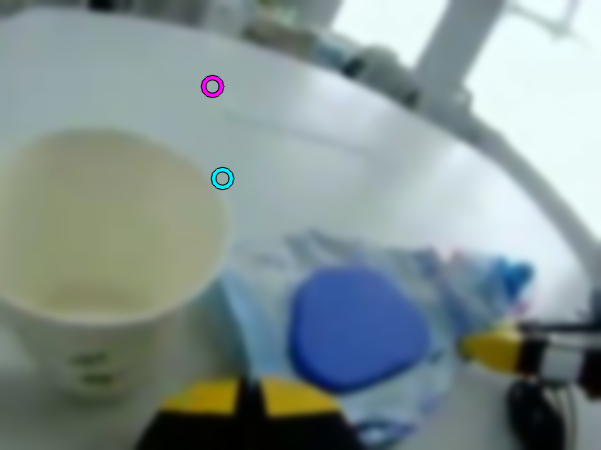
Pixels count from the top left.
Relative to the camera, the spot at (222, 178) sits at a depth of 24.3cm.
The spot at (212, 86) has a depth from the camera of 39.9cm.
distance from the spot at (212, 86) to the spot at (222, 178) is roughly 22.3cm
